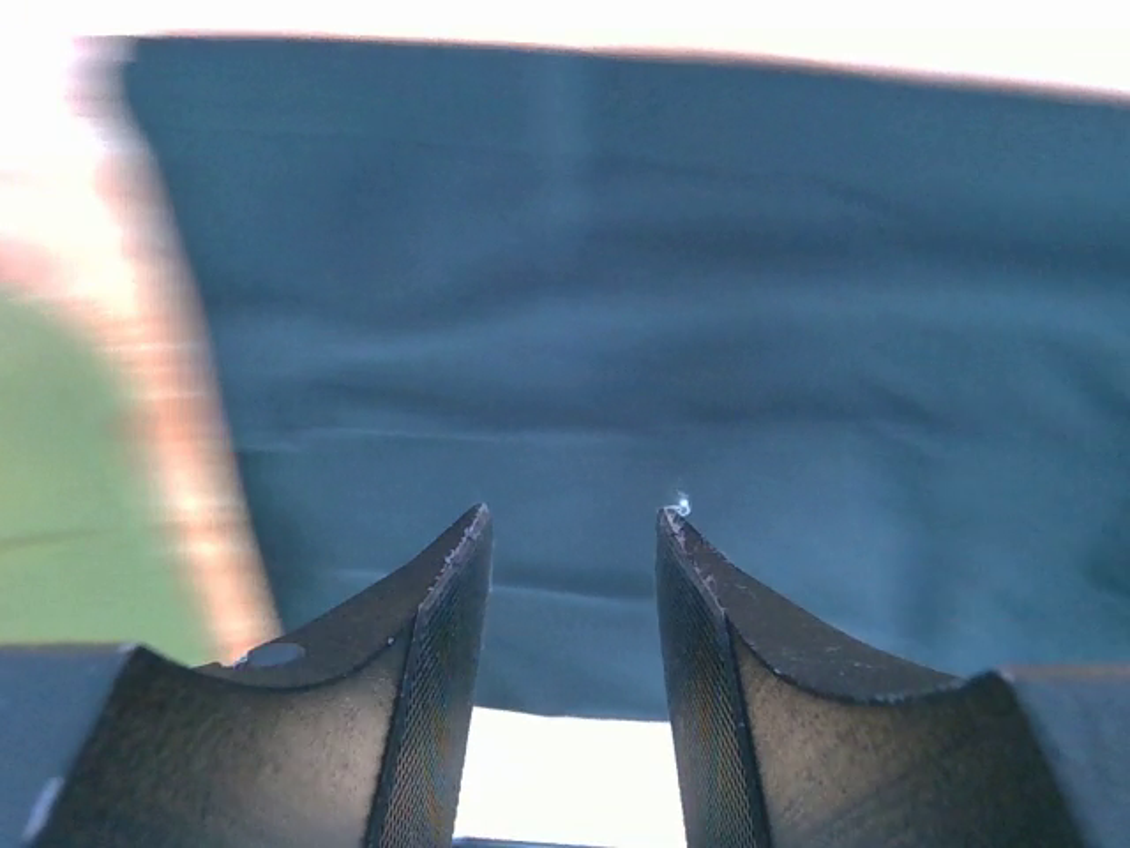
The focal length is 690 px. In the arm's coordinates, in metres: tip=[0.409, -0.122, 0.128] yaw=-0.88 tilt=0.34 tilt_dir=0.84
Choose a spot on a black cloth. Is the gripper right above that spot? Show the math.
Black cloth: at (558, 290)
Spot straight below the gripper: (591, 327)
Gap right in the image ≈ -0.012 m
Gap up in the image ≈ 0.014 m
Image right, in the arm's axes = (cos(yaw), sin(yaw)) = (cos(-0.88), sin(-0.88)) = (0.637, -0.771)
Image up, in the arm's axes = (-sin(yaw), cos(yaw)) = (0.771, 0.637)
Move = gap right × image right + gap up × image up = -0.012 × (0.637, -0.771) + 0.014 × (0.771, 0.637) = (0.003, 0.018) m
Goal = tip + move = (0.409, -0.122) + (0.003, 0.018) = (0.412, -0.104) m
Length of the move = √(0.003² + 0.018²) = 0.018 m
Lined up (within 0.02 m)? 0.018 < 0.02, so yes
